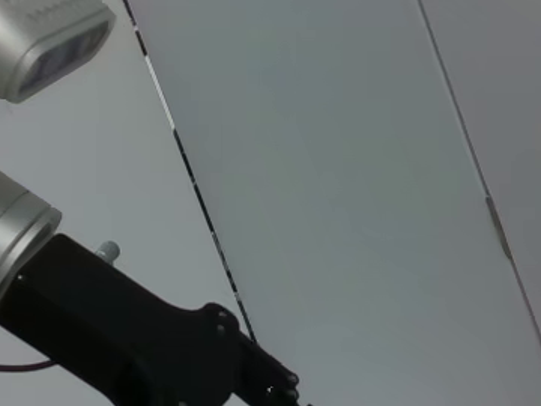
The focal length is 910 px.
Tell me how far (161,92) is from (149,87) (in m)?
0.014

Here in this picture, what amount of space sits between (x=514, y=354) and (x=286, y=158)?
27.0cm

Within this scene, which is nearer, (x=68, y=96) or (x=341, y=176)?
(x=341, y=176)

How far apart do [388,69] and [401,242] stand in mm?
143

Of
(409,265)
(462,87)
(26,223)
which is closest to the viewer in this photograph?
(26,223)

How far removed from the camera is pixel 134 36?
0.961 m

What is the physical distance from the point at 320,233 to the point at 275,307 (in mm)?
146

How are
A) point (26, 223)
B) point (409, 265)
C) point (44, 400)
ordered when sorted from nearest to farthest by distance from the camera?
point (26, 223) < point (409, 265) < point (44, 400)

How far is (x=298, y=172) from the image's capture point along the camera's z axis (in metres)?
0.812

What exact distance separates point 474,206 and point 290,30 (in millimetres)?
219

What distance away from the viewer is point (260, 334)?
981mm

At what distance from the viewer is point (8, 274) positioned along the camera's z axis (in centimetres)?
35.7

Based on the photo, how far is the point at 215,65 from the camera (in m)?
0.863

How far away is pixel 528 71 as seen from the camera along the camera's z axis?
563 mm

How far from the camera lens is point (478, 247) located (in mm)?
656

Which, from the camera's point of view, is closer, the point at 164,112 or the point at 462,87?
the point at 462,87

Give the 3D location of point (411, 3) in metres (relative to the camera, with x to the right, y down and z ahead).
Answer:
(0.096, -0.137, 0.627)

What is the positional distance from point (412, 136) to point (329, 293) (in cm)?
22.1

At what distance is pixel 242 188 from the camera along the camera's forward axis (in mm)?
902

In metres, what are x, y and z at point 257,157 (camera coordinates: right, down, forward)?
(-0.012, -0.044, 0.860)

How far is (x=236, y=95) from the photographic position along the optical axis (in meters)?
0.851

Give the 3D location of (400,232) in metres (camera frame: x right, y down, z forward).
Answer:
(0.103, 0.023, 0.722)

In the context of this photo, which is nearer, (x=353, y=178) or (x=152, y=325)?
(x=152, y=325)
